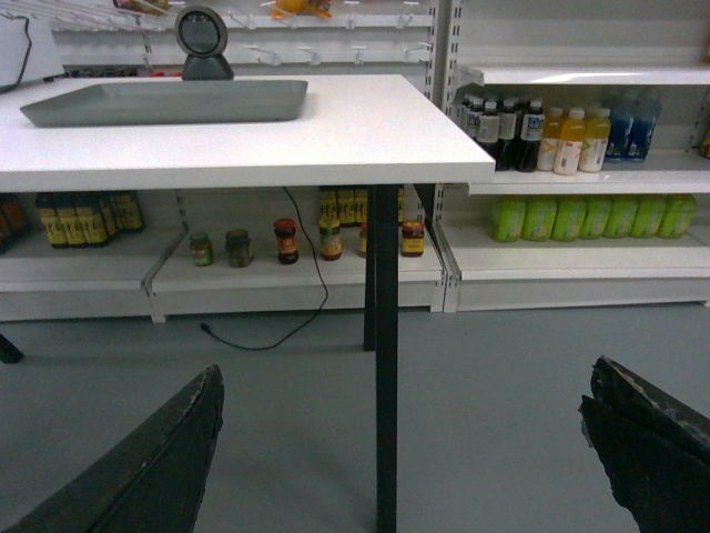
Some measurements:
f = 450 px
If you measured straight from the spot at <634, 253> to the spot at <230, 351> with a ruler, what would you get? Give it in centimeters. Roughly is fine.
About 135 centimeters apart.
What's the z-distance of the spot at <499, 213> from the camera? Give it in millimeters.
1503 millimeters.
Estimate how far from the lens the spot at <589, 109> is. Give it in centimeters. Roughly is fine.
The camera is 136 centimeters from the spot at <589, 109>.
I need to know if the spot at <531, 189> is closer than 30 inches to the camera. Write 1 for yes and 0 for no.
0
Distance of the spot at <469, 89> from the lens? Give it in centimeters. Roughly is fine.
That's 144 centimeters.
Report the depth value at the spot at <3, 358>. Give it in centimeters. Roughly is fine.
125 centimeters from the camera.
